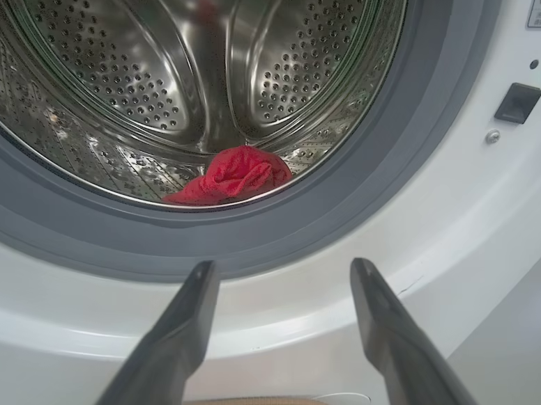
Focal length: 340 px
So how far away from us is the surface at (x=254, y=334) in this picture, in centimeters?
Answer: I'd estimate 29.0 cm.
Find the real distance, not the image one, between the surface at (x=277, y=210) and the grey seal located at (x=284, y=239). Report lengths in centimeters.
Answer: Straight line: 3.2 cm.
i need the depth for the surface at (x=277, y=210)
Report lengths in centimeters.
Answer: It's 26.6 cm away.
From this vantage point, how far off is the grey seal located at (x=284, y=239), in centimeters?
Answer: I'd say 24.1 cm.
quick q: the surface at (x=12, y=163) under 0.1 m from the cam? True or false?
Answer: False
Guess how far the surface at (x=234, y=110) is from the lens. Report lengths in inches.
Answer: It's roughly 20.5 in from the lens.
